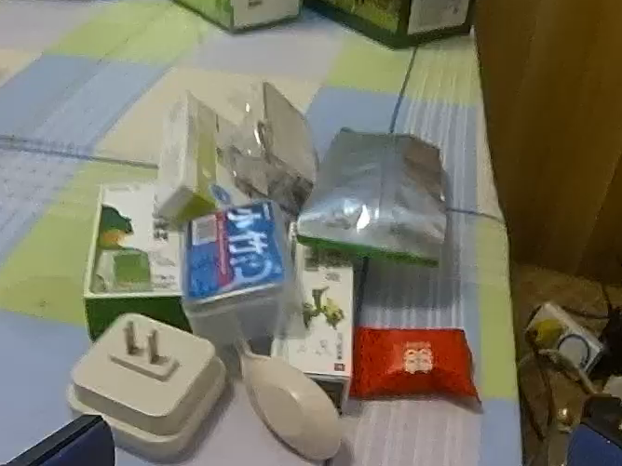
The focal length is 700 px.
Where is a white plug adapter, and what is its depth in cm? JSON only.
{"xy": [146, 383], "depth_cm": 30.7}
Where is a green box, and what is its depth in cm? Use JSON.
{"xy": [129, 263], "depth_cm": 37.0}
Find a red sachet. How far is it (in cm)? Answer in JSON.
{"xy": [412, 361], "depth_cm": 34.8}
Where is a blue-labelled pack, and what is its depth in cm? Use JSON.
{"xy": [238, 263], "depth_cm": 34.4}
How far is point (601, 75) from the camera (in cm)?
88.5
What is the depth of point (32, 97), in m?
0.58
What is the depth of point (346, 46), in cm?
71.5
